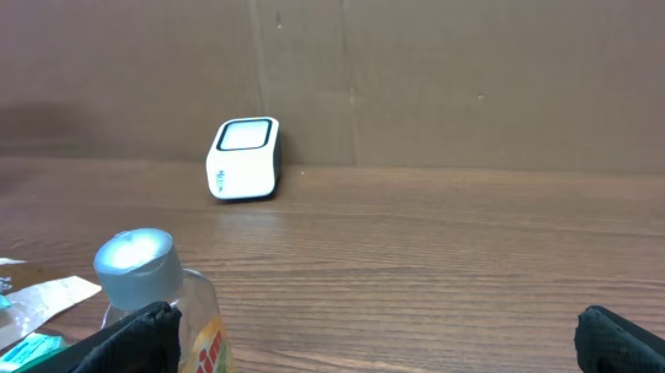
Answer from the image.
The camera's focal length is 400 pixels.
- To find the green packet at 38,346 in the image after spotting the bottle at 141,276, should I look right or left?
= left
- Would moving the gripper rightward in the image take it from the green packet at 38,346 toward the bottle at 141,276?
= yes
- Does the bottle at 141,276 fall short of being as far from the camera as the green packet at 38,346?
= yes
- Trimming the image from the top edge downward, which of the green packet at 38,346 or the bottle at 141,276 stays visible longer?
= the green packet
